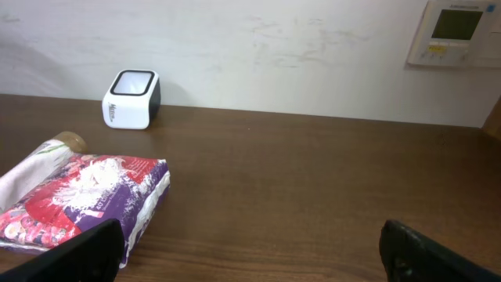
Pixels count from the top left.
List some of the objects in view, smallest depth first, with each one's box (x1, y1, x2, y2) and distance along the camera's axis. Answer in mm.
- red and purple package: [0, 154, 170, 268]; 264 mm
- white wall thermostat: [102, 70, 160, 129]; 487 mm
- white wall thermostat: [407, 0, 501, 67]; 517 mm

